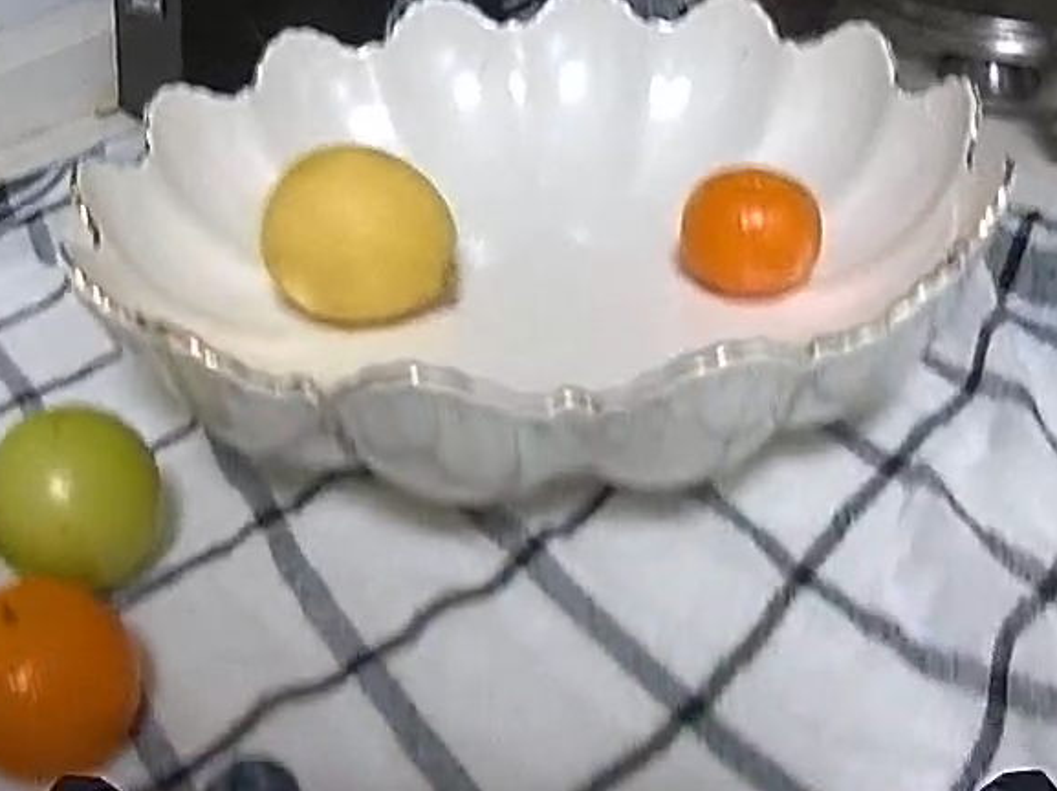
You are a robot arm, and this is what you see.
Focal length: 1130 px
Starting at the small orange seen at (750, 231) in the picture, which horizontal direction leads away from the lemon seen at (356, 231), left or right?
Right
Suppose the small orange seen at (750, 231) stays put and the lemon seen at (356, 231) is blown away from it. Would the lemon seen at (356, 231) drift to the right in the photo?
No
